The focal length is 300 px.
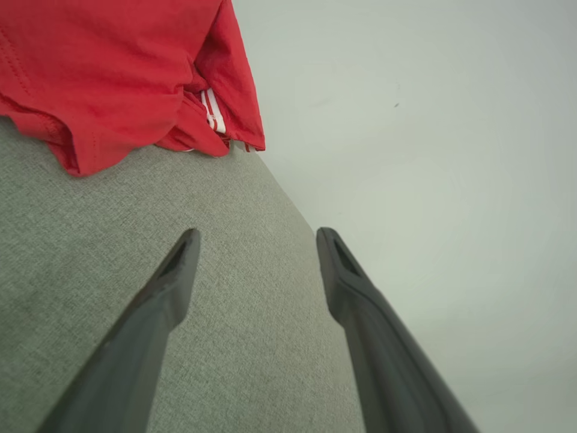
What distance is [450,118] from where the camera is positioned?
1.871 ft

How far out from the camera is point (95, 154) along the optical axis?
14.5 cm

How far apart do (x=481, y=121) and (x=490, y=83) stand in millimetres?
65

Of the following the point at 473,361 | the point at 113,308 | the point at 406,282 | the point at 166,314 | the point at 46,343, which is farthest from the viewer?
the point at 473,361

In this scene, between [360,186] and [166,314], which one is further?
[360,186]

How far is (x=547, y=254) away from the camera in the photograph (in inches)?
27.83

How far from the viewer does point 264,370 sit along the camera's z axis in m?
0.217

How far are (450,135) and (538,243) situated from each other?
343 mm

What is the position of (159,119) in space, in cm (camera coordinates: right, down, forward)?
(-8.7, -6.5, 18.7)

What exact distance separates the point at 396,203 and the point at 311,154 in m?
0.213

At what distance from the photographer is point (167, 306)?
0.078 meters

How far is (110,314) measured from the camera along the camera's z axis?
0.141m

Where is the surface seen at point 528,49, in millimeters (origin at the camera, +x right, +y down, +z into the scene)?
(409, -284, 518)

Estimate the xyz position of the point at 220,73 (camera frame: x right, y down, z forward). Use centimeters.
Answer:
(-6.2, -13.1, 25.9)

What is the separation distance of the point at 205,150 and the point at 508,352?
1000 millimetres

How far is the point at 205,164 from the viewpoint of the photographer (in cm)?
26.5

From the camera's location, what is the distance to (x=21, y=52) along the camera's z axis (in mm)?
129

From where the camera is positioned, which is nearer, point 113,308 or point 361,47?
point 113,308

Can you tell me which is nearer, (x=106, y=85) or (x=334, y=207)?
(x=106, y=85)

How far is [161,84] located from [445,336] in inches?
35.90

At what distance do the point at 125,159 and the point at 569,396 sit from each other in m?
1.362

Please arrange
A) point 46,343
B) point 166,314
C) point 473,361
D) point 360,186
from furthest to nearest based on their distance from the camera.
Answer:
point 473,361 → point 360,186 → point 46,343 → point 166,314

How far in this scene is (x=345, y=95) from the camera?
21.72 inches
